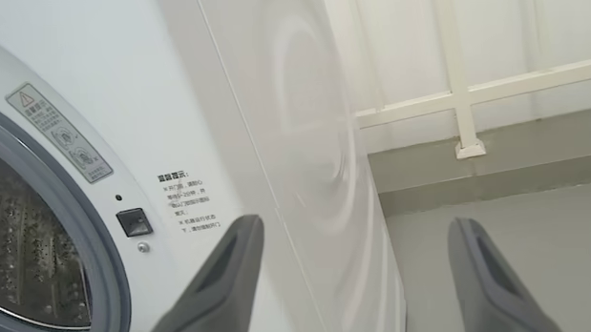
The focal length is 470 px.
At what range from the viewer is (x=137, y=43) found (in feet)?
0.947

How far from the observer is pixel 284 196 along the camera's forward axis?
1.278ft

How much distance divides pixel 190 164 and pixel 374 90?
1.019 meters

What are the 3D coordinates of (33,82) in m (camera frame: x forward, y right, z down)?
(0.339, -0.177, -0.056)

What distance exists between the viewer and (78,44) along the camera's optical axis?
298mm

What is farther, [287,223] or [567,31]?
[567,31]

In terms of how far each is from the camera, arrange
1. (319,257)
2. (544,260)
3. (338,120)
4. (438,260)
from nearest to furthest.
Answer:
(319,257) < (338,120) < (544,260) < (438,260)

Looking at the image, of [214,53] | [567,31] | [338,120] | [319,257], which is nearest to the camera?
[214,53]

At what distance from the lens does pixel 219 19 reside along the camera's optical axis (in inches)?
13.21

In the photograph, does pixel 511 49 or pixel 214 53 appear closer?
pixel 214 53

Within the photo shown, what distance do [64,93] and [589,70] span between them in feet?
3.765

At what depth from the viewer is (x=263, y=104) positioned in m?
0.384

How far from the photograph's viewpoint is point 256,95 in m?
0.375

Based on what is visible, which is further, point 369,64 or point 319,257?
point 369,64

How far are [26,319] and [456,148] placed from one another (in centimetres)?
102.2

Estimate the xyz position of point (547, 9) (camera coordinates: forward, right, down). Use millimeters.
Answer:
(1100, 606, -382)

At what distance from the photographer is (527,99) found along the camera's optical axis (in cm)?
126.2

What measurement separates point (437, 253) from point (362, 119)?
43.7 centimetres

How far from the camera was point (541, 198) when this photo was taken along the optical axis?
1.045 metres

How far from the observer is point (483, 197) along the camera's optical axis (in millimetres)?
1120

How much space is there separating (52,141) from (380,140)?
3.614 feet

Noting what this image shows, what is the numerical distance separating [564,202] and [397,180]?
0.402 m

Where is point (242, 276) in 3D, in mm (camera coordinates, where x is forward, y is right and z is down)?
(91, -10, 21)
